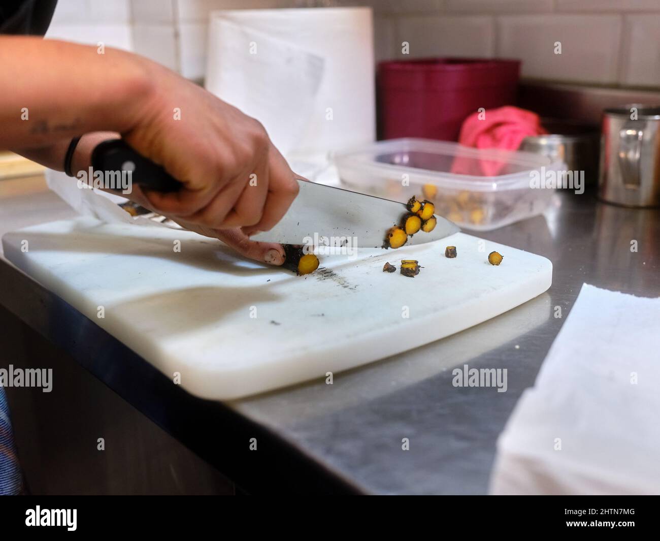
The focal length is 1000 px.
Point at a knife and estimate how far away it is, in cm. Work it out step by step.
Position in the image: (300, 216)
Opposite edges: (92, 160), (456, 232)
Apparent size = √((456 - 92)² + (232 - 160)²) = 371 px
Real size ≈ 31.6 cm
Distance from the camera = focal length · real size / apparent size = 1000 · 31.6 / 371 = 85.2 cm
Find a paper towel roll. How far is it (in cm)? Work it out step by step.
Position in the image: (297, 73)
Opposite edges: (208, 31), (373, 110)
Apparent size = √((373 - 208)² + (110 - 31)²) = 183 px
Real size ≈ 21.5 cm
Distance from the camera = focal length · real size / apparent size = 1000 · 21.5 / 183 = 117.5 cm
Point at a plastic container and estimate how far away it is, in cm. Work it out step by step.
Position in the image: (452, 178)
Opposite edges: (335, 162), (553, 192)
Apparent size = √((553 - 335)² + (192 - 162)²) = 220 px
Real size ≈ 22.9 cm
Distance from the camera = focal length · real size / apparent size = 1000 · 22.9 / 220 = 104.1 cm
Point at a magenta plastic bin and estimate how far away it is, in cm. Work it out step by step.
Position in the image: (441, 94)
Opposite edges: (378, 107), (519, 76)
Apparent size = √((519 - 378)² + (107 - 76)²) = 144 px
Real size ≈ 17.3 cm
Distance from the camera = focal length · real size / apparent size = 1000 · 17.3 / 144 = 120.1 cm
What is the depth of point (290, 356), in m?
0.733
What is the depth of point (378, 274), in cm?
84.1
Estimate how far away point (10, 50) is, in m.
0.688
